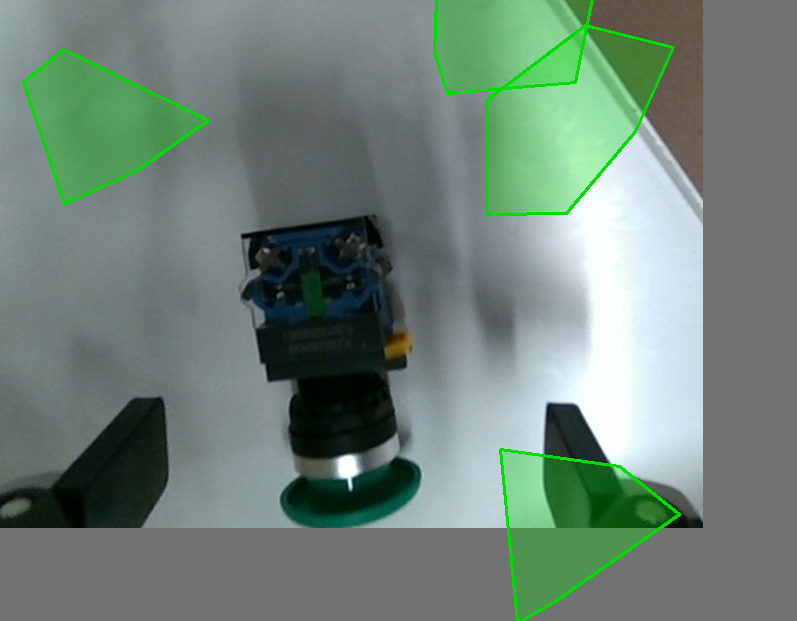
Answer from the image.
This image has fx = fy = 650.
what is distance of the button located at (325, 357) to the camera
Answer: 166 mm
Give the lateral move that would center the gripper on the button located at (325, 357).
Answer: left by 9 mm
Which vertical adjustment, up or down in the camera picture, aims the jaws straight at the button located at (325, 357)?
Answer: up
